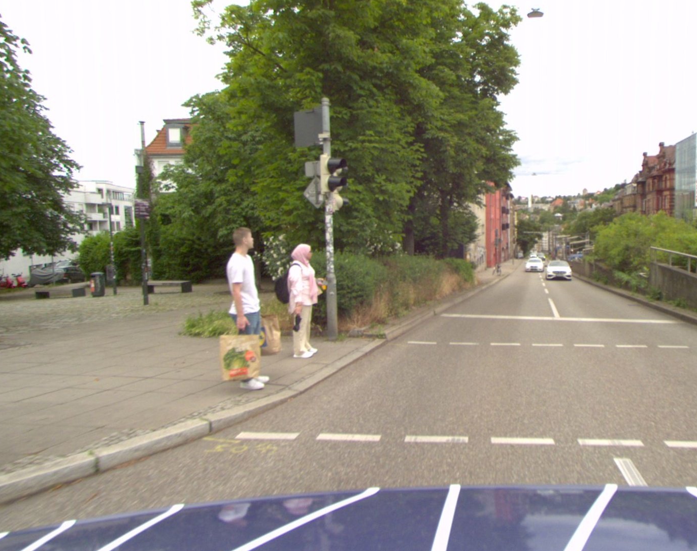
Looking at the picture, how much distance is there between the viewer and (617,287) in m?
19.4

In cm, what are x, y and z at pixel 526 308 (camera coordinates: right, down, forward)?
(581, 107, 1391)

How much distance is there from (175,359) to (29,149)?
805 centimetres

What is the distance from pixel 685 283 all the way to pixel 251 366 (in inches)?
454

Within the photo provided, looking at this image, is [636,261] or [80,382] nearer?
[80,382]

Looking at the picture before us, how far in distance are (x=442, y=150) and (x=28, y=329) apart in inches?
422

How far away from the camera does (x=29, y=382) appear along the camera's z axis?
7.11m

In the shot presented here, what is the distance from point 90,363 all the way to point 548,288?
67.4 ft

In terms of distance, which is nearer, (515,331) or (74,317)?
(515,331)

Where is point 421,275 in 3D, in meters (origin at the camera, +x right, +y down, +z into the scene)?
(2.11, 0.00, 12.37)

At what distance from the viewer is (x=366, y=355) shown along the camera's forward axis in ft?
24.2

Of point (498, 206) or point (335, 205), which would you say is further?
point (498, 206)

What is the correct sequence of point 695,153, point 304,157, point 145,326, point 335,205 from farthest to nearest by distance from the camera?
point 695,153
point 145,326
point 304,157
point 335,205

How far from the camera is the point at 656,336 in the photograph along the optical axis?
8373mm

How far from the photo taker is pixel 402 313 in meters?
10.4

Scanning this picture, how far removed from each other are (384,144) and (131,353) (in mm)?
5737

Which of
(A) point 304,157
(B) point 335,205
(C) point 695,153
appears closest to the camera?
(B) point 335,205

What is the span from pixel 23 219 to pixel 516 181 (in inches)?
868

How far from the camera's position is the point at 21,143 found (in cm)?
1103

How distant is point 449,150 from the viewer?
12.8m

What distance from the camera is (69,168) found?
28.6m

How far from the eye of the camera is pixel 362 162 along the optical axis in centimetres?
916

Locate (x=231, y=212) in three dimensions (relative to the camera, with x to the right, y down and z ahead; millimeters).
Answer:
(-4032, -2426, 19009)
